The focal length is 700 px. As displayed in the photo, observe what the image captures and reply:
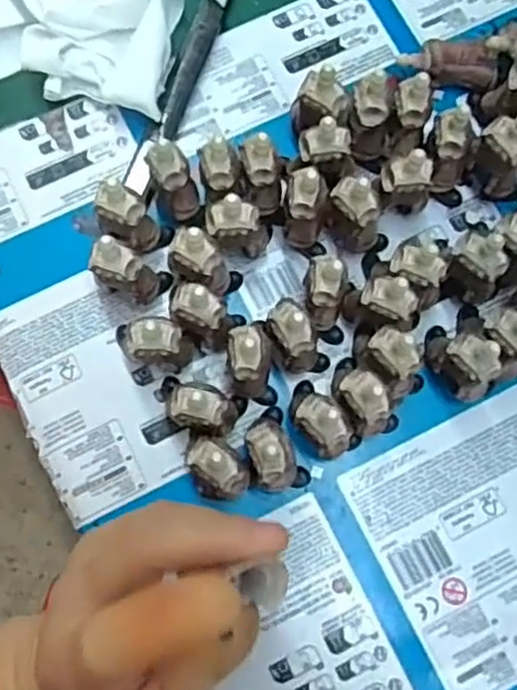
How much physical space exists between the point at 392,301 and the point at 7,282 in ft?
0.61

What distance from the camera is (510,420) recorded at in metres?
0.33

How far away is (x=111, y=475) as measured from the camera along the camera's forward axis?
1.063ft

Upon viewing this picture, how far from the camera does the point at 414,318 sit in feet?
1.12

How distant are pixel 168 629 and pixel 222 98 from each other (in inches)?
10.36

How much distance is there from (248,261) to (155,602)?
183 millimetres

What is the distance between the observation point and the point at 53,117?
35.8cm

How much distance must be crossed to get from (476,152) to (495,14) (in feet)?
0.32

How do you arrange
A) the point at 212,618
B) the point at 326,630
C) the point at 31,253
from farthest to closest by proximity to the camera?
the point at 31,253, the point at 326,630, the point at 212,618

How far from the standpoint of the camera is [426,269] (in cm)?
30.0

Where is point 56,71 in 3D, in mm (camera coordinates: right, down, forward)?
(-102, -138, 347)

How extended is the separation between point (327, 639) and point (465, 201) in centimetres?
21.9

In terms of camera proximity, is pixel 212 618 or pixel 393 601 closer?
pixel 212 618

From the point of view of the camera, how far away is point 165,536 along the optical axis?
0.24 m

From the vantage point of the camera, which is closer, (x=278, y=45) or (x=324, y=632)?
(x=324, y=632)

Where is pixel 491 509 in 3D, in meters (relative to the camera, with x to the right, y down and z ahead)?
(0.105, 0.074, 0.325)

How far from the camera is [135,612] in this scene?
0.691 feet

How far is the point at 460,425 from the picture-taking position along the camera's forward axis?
33.4cm

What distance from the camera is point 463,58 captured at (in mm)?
350

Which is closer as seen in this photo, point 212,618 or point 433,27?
point 212,618

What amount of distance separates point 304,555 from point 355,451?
0.05 m

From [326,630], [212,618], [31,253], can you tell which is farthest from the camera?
[31,253]

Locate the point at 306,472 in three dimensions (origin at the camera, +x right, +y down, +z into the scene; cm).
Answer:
(2.2, 5.8, 32.5)
